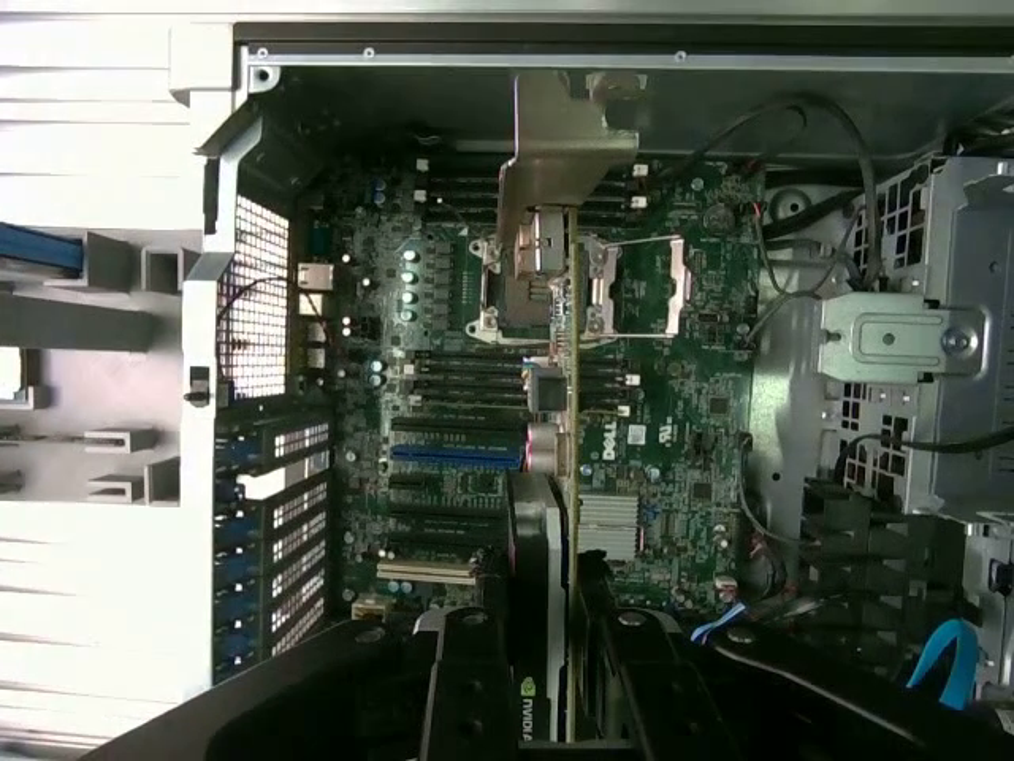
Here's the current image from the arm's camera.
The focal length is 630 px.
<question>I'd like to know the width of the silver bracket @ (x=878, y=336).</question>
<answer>The width across the silver bracket @ (x=878, y=336) works out to 4.8 cm.</answer>
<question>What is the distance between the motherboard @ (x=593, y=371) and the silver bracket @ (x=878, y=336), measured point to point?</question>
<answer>Taking depth into account, the motherboard @ (x=593, y=371) and the silver bracket @ (x=878, y=336) are 16.9 cm apart.</answer>
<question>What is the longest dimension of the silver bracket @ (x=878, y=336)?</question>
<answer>A ruler laid along the silver bracket @ (x=878, y=336) would read about 8.5 cm.</answer>
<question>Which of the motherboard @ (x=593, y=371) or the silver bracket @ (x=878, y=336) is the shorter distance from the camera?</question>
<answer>Comparing the motherboard @ (x=593, y=371) and the silver bracket @ (x=878, y=336), the smaller distance from the camera belongs to the silver bracket.</answer>
